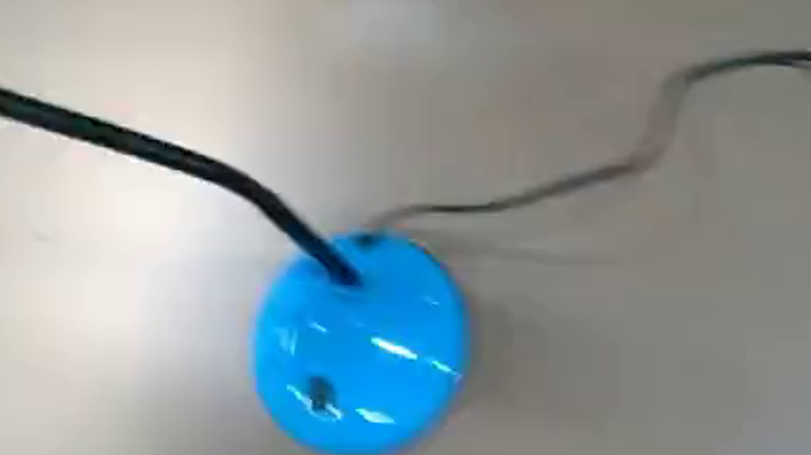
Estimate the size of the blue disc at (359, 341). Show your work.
Real span ≈ 12.7 cm
Opposite edges: (359, 236), (359, 454)
Apparent span = 454 − 236 = 218 px
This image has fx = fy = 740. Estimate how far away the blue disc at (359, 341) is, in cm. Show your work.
Distance from the camera = focal length × real span ÷ apparent span = 740 × 12.7 ÷ 218 = 43.1 cm
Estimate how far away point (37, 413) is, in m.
0.486
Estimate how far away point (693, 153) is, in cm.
42.5
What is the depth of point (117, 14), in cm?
54.7
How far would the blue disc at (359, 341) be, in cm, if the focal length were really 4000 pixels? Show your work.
Distance from the camera = focal length × real span ÷ apparent span = 4000 × 12.7 ÷ 218 = 233.0 cm
